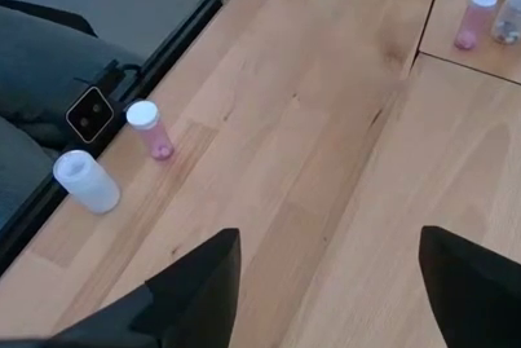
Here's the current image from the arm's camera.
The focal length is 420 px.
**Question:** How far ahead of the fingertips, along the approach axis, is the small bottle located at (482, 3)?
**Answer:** 0.36 meters

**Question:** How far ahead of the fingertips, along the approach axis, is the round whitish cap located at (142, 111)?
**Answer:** 0.26 meters

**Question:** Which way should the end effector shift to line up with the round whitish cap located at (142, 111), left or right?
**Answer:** left

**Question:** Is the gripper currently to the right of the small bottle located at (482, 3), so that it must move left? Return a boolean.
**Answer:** false

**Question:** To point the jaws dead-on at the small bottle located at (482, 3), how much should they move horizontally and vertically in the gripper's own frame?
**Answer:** 0.17 meters to the right, then 0.07 meters up

